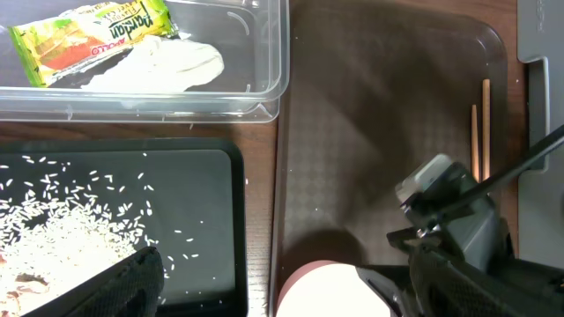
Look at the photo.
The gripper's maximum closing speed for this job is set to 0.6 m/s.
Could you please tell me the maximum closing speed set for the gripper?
The maximum closing speed is set to 0.6 m/s.
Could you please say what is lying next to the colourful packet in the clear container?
A crumpled white item
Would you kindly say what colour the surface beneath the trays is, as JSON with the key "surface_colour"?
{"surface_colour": "brown"}
Checking: how far is the wrapper near <88, 35> from my camera right now in m? Roughly is fine.
0.26m.
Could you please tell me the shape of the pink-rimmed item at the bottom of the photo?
It has a rounded, curved edge.
Between the chopsticks near <486, 132> and the point at <224, 51>, which is further from where the shot was taken?
The chopsticks near <486, 132>.
